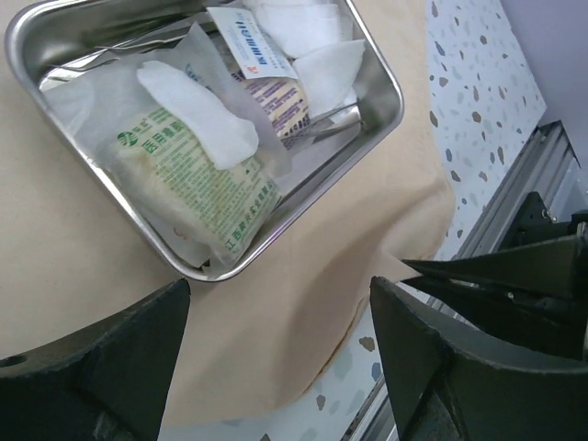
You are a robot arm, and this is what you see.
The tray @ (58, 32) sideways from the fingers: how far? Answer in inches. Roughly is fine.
4 inches to the left.
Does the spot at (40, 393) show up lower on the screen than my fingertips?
Yes.
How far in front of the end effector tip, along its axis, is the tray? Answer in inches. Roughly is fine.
4 inches.
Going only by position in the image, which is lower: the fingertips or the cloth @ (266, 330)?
The cloth @ (266, 330).
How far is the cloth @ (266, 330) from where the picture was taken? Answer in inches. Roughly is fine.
10 inches.
